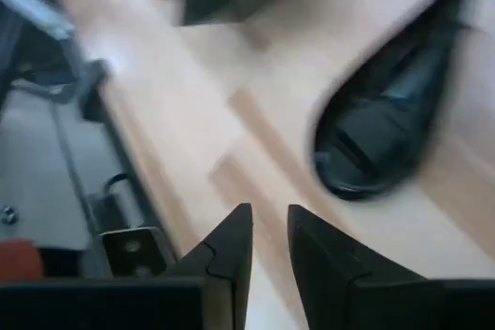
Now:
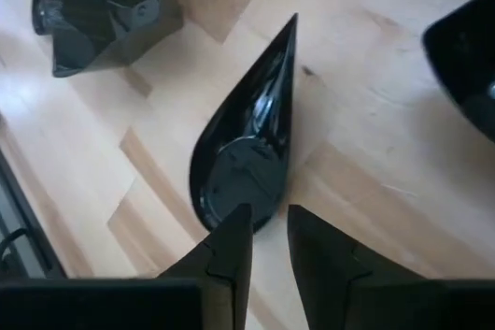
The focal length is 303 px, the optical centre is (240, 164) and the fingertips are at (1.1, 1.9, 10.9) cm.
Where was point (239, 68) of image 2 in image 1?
[374, 23]
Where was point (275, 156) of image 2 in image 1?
[412, 123]
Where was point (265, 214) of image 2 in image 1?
[393, 179]
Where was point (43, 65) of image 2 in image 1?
[155, 22]
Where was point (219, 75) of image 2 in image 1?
[347, 30]
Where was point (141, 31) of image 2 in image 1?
out of view
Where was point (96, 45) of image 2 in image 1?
out of view
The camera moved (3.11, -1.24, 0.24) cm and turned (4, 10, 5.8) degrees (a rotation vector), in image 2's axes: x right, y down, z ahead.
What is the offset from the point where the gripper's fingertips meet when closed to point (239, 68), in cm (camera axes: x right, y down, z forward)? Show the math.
Match in image 1: (374, 23)
Lens distortion: small
Corrected for the turn = (374, 23) rotated by (-4, -10, -5.8) degrees = (300, 46)
Shift in x = 300 - 239 = 61 px
Pixels from centre = 300 - 240 = 60 px
Depth = (focal length * move right - pixels from centre * move ahead) / shift = (303 * 3.11 - 60 * 0.24) / 61 = (942.33 - 14.4) / 61 = 927.93 / 61 = 15.2 cm
Right of the camera = (x - centre x) * depth / focal length = (239 - 240) * 15.2 / 303 = -0.1 cm
Down from the camera = (y - centre y) * depth / focal length = (68 - 164) * 15.2 / 303 = -4.8 cm
From the fingertips = (right, down, depth) - fingertips = (-0.1, -4.8, 15.2) - (1.1, 1.9, 10.9) = (-1.2, -6.7, 4.3) cm
Would the fingertips close on that exact spot? no
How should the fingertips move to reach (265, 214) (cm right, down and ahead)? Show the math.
Match in image 1: (393, 179)
Lens distortion: small
Corrected for the turn = (393, 179) rotated by (-4, -10, -5.8) degrees = (334, 187)
Shift in x = 334 - 265 = 69 px
Pixels from centre = 334 - 240 = 94 px
Depth = (focal length * move right - pixels from centre * move ahead) / shift = (303 * 3.11 - 94 * 0.24) / 69 = (942.33 - 22.56) / 69 = 919.77 / 69 = 13.3 cm
Right of the camera = (x - centre x) * depth / focal length = (265 - 240) * 13.3 / 303 = 1.1 cm
Down from the camera = (y - centre y) * depth / focal length = (214 - 164) * 13.3 / 303 = 2.2 cm
From the fingertips = (right, down, depth) - fingertips = (1.1, 2.2, 13.3) - (1.1, 1.9, 10.9) = (0.0, 0.3, 2.4) cm
Would the fingertips close on that exact spot? no
